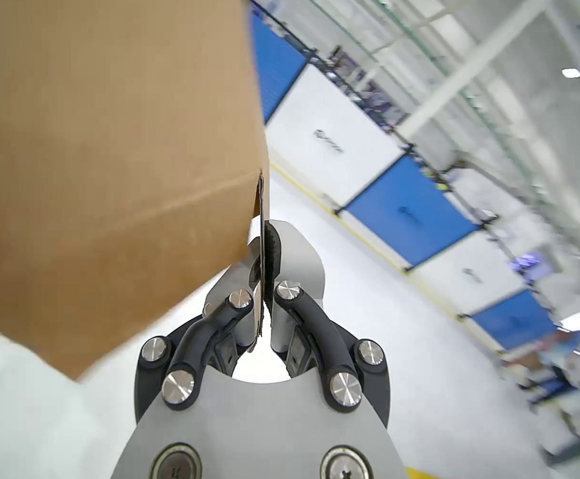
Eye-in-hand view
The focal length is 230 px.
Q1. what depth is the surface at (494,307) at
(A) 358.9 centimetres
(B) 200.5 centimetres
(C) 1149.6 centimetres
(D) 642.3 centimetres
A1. (A) 358.9 centimetres

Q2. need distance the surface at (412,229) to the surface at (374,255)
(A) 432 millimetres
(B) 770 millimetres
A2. (B) 770 millimetres

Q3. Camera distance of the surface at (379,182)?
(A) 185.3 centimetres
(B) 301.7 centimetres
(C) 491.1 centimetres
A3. (B) 301.7 centimetres

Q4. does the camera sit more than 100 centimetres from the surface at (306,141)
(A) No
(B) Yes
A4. (B) Yes

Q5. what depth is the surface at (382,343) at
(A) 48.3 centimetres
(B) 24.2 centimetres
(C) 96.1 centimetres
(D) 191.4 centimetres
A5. (D) 191.4 centimetres

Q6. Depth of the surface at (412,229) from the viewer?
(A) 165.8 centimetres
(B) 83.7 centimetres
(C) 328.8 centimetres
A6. (C) 328.8 centimetres

